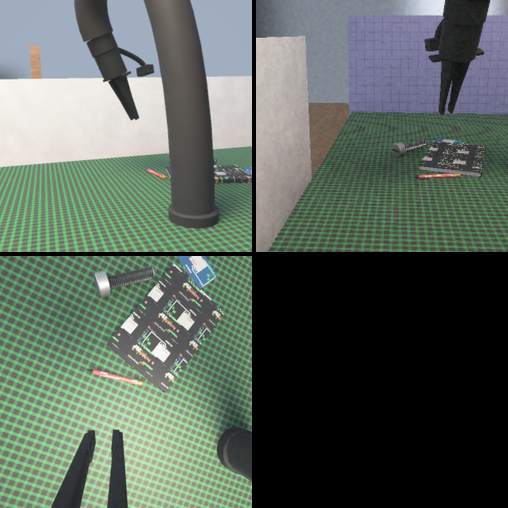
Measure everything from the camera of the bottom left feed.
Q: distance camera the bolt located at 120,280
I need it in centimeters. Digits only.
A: 25.1
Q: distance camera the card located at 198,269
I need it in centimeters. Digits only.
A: 29.7
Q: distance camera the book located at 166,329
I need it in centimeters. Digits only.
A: 27.6
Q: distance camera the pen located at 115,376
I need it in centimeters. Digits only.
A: 26.5
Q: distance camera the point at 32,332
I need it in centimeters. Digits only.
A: 25.6
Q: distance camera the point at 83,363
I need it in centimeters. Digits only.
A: 26.6
